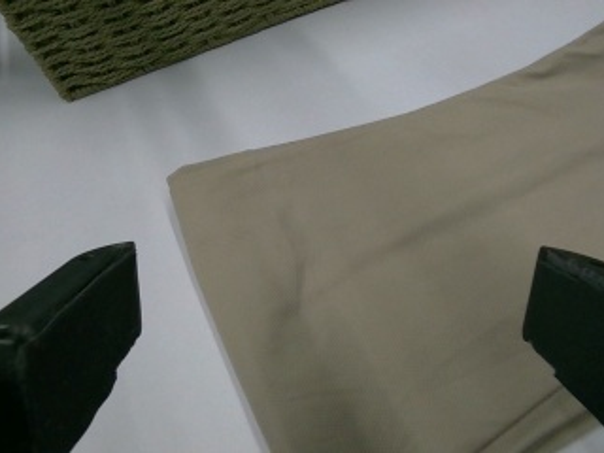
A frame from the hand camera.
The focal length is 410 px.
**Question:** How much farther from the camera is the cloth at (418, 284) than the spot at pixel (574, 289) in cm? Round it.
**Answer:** 10 cm.

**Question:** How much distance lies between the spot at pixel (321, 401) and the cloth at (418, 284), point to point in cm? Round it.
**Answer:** 6 cm.

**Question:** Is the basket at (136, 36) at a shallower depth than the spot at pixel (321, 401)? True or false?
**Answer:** False.

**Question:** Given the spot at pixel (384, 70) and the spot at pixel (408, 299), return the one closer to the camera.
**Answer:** The spot at pixel (408, 299).

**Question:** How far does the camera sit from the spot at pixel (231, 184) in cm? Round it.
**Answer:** 22 cm.

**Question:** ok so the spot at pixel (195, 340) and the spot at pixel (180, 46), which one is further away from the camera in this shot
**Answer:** The spot at pixel (180, 46).

